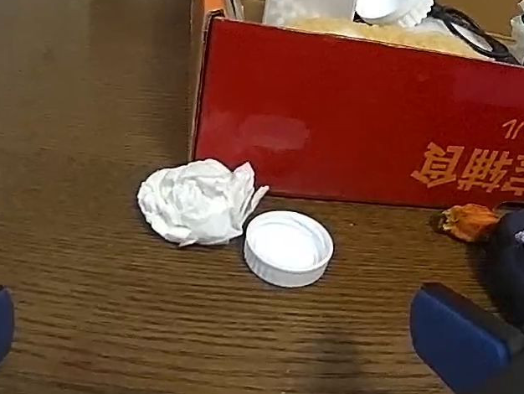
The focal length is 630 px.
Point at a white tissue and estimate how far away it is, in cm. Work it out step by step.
Pixel: (187, 204)
Endpoints: (145, 217), (267, 188)
Apparent size = √((267 − 145)² + (217 − 188)²) = 125 px
Actual size ≈ 4.6 cm
Depth = focal length × actual size / apparent size = 630 × 4.6 / 125 = 23.2 cm
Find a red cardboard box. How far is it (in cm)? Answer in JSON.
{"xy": [327, 116], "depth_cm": 22.2}
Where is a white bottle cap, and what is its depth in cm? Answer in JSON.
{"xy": [290, 249], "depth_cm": 20.8}
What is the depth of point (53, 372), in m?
0.17
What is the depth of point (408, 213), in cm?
24.6
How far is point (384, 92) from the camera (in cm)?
21.6
